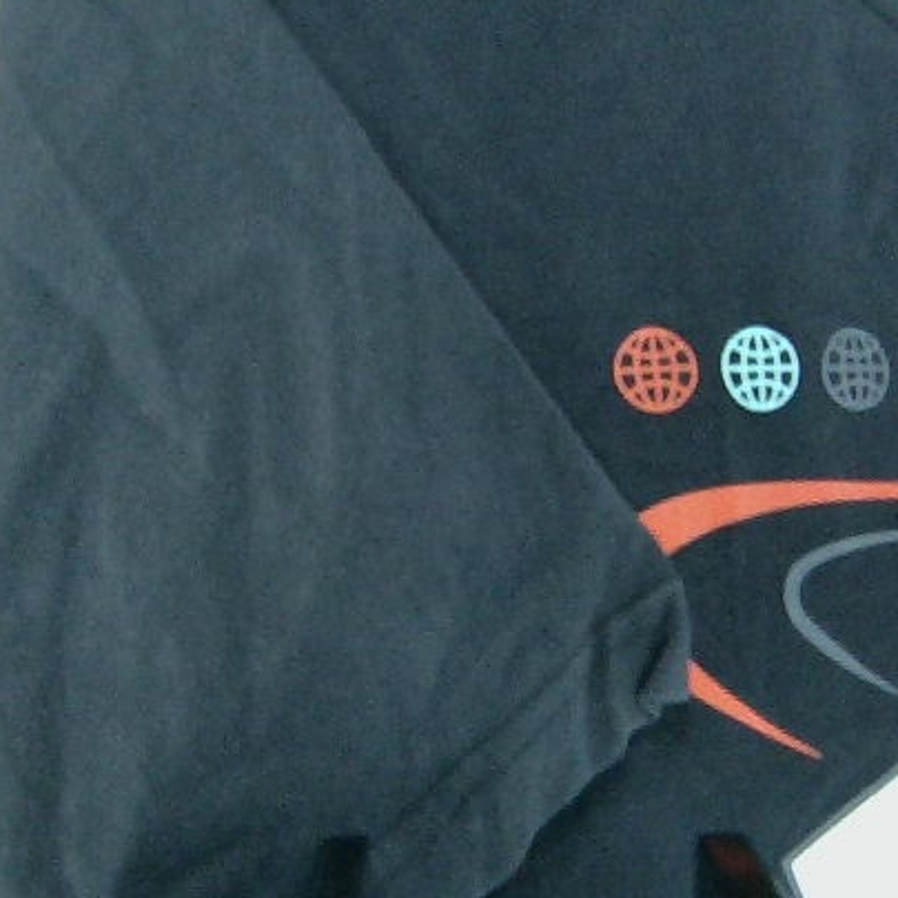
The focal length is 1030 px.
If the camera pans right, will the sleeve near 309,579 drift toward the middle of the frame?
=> no
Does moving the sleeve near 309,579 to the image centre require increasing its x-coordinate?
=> yes
